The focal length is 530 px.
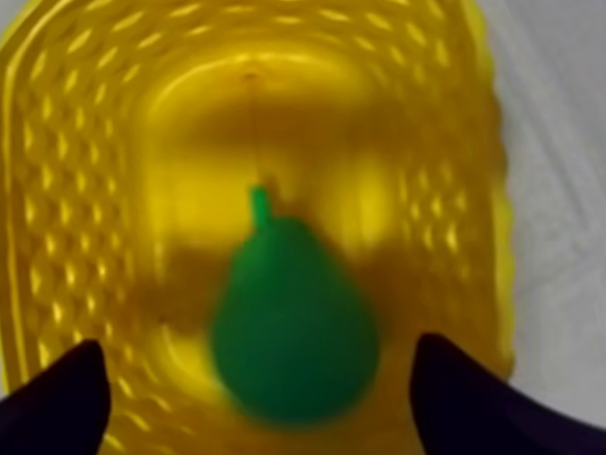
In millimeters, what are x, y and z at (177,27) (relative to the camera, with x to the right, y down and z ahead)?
(-56, -91, 225)

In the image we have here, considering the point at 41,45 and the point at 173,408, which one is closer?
the point at 41,45

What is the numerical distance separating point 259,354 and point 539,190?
0.542 ft

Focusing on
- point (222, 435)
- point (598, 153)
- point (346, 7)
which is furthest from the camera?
point (598, 153)

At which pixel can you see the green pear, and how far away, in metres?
[292, 335], 0.251 metres

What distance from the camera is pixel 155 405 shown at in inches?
9.13

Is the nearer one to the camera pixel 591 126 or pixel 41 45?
pixel 41 45

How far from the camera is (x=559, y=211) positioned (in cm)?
25.4

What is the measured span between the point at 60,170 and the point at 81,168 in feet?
0.048

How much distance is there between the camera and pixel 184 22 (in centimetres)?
22.2

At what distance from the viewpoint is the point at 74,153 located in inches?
8.29

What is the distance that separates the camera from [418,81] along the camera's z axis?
0.217 meters

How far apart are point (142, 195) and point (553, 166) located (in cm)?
21.2

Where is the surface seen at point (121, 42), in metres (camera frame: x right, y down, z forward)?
(-0.079, -0.082, 0.213)

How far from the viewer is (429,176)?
0.221 metres

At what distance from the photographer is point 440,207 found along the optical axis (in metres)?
0.215

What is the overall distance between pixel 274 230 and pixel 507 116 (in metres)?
0.134

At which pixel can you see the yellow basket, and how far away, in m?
[14,184], 0.175 m

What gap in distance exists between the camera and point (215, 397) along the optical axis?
0.257 metres
